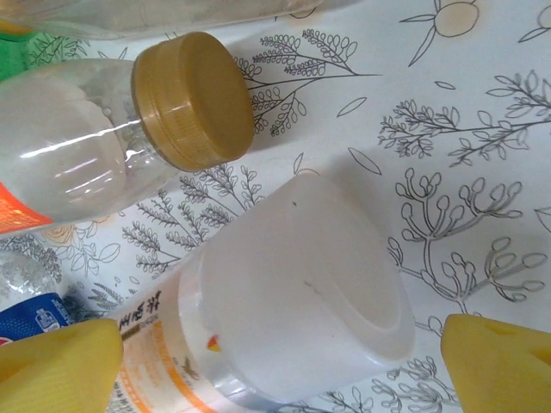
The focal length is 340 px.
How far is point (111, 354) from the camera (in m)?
0.089
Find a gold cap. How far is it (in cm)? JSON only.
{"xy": [190, 94], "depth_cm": 8.8}
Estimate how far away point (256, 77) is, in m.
0.123
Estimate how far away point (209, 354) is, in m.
0.088
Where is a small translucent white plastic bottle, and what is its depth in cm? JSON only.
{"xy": [98, 132], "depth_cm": 10.4}
